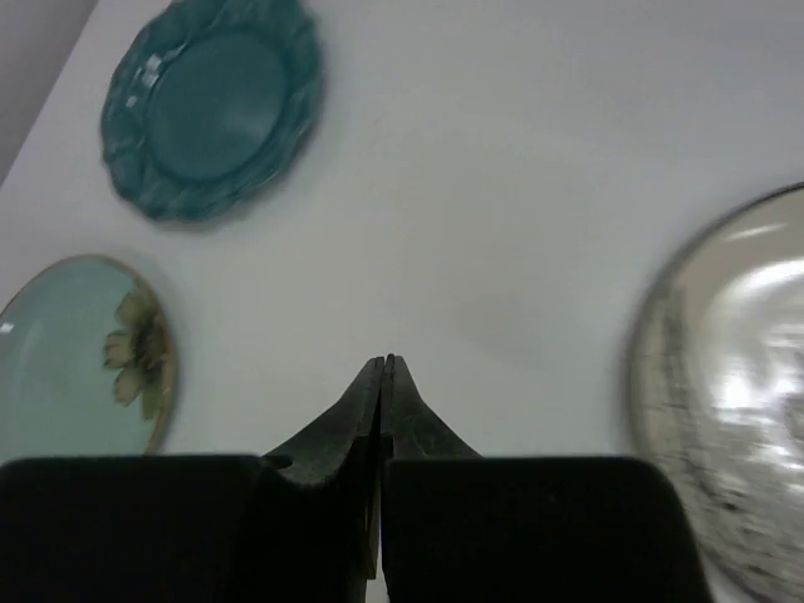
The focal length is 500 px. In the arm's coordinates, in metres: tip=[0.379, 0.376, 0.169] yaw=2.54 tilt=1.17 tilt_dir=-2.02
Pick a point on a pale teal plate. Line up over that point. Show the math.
Pale teal plate: pixel (69, 359)
Spot straight below the gripper: (485, 402)
Error right in the image ≈ -0.326 m
Error up in the image ≈ 0.042 m
Image right, in the arm's axes = (cos(yaw), sin(yaw)) = (cos(2.54), sin(2.54)) = (-0.824, 0.566)
Image up, in the arm's axes = (-sin(yaw), cos(yaw)) = (-0.566, -0.824)
Move = error right × image right + error up × image up = -0.326 × (-0.824, 0.566) + 0.042 × (-0.566, -0.824) = (0.245, -0.219) m
New position = tip + move = (0.379, 0.376) + (0.245, -0.219) = (0.624, 0.157) m
Distance to move = √(0.245² + (-0.219)²) = 0.329 m
Lined up before the move (within 0.02 m)? 0.329 ≥ 0.02, so no
